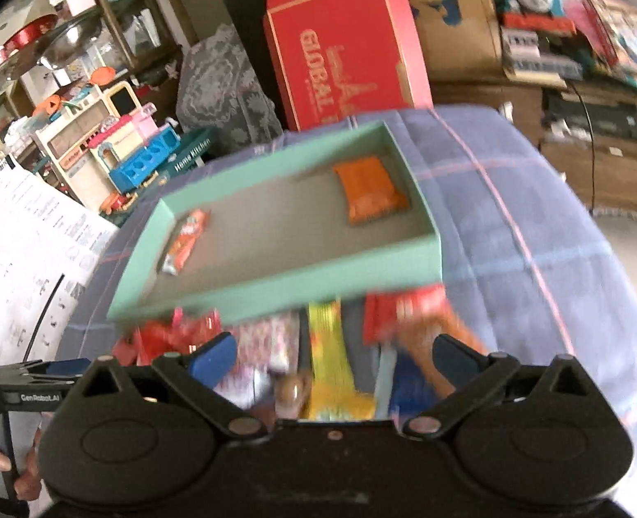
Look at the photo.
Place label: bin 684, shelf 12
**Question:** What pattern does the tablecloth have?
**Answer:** Plaid stripes

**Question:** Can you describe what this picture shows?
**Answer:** A black gripper is in front of a pile of colorful wrapped snacks and an open mint-green box holding two packets, on a cloth-covered table in a cluttered room.

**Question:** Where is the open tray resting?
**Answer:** On a cloth-covered table

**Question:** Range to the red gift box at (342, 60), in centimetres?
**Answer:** From the look of it, the red gift box at (342, 60) is 56.3 cm from the camera.

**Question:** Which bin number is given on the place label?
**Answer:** 684

